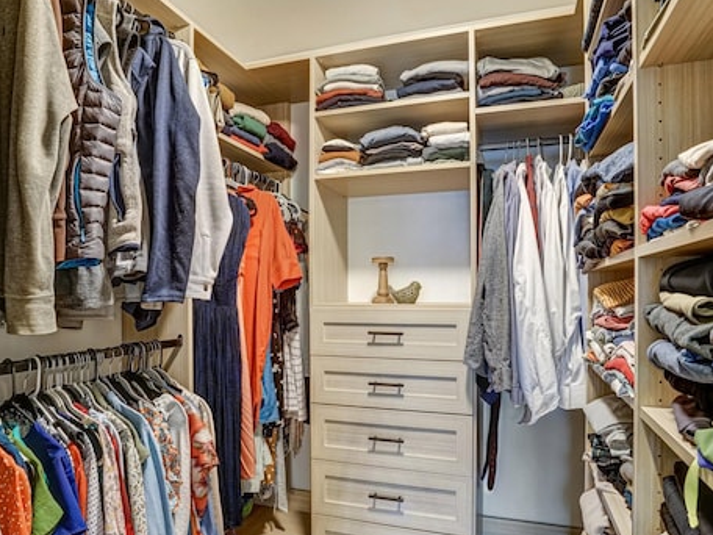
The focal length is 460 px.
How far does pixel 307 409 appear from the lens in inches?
84.3

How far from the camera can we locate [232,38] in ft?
7.23

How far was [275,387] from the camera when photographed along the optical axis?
6.33 ft

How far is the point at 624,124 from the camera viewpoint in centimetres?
122

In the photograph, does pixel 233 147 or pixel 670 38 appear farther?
pixel 233 147

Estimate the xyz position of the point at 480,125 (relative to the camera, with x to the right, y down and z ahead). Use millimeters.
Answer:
(503, -567, 1881)

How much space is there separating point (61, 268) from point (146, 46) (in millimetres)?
659

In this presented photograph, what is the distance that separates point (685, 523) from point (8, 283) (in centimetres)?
124

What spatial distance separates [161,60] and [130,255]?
0.55 meters

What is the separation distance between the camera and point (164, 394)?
54.4 inches

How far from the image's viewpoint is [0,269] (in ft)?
2.92

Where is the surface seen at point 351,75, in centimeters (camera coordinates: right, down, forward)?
(-2, -79, 195)

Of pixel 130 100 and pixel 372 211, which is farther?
pixel 372 211

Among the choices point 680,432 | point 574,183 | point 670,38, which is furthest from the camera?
point 574,183

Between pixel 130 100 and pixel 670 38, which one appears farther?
pixel 130 100

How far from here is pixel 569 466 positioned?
195 centimetres

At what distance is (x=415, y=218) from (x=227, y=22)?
47.1 inches

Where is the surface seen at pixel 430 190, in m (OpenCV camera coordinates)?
(0.35, -0.36, 2.15)

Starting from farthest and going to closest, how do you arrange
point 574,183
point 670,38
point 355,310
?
point 355,310
point 574,183
point 670,38

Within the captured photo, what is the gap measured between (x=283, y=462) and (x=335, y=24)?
6.34ft

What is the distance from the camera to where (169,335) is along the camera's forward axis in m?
1.60

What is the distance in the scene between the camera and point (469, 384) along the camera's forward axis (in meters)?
1.68

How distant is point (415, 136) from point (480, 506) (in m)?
1.67
